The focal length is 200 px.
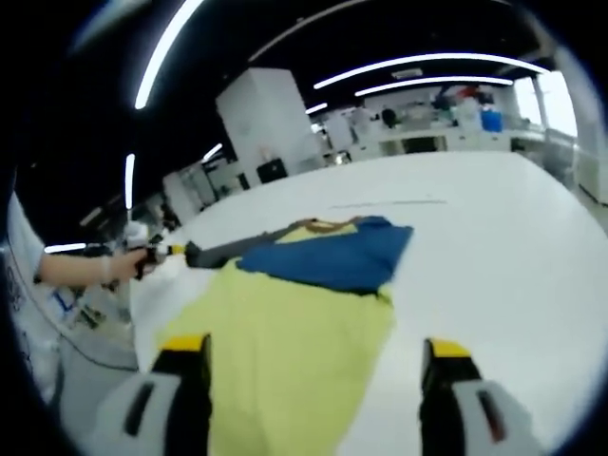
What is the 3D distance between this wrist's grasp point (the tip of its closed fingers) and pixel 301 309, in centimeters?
11.3

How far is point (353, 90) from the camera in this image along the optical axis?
440.5 cm

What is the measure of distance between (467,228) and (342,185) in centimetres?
47.3

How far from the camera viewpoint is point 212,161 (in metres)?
4.81

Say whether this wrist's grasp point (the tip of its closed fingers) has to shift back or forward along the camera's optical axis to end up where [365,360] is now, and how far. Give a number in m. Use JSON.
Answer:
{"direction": "forward", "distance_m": 0.023}

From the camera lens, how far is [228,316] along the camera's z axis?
0.27 metres

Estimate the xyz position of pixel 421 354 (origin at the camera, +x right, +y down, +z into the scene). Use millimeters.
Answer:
(96, 98, 138)

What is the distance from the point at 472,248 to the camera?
0.695 feet

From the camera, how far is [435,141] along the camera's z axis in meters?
2.38

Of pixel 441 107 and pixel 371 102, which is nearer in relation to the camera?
pixel 441 107

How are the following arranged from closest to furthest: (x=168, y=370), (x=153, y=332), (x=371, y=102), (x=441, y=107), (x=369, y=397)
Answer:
(x=168, y=370) → (x=369, y=397) → (x=153, y=332) → (x=441, y=107) → (x=371, y=102)

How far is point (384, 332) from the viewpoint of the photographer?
0.17 m

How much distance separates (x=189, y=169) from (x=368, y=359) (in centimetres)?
641.3

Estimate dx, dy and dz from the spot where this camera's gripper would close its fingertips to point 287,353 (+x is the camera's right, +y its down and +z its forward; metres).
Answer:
(-0.038, 0.058, 0.056)

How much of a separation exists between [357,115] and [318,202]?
391.9 centimetres

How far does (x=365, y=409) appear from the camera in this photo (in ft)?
0.37

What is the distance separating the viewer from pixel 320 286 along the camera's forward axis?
10.25 inches

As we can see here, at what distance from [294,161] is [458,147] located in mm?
2235

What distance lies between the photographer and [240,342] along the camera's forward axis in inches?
8.48

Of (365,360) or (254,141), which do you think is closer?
(365,360)

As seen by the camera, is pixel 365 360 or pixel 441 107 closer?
pixel 365 360

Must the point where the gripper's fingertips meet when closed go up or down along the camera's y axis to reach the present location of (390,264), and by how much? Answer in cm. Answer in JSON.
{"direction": "up", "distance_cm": 2.9}

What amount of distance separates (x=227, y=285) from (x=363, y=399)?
11.97 inches

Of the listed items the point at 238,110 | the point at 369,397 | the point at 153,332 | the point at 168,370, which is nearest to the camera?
the point at 168,370

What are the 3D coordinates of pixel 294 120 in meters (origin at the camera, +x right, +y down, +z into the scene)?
(-0.303, -1.983, 2.730)

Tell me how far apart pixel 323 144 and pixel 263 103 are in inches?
43.11

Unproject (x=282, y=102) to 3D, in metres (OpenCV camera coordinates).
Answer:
(-0.475, -2.228, 2.517)
